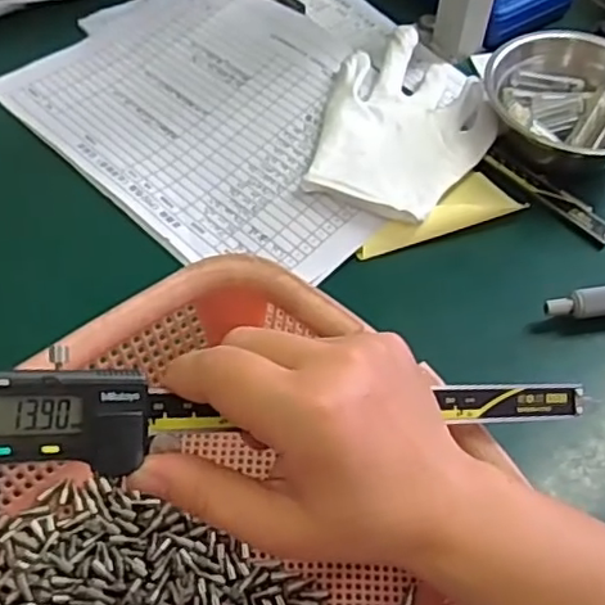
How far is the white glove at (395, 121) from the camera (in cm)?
51.2
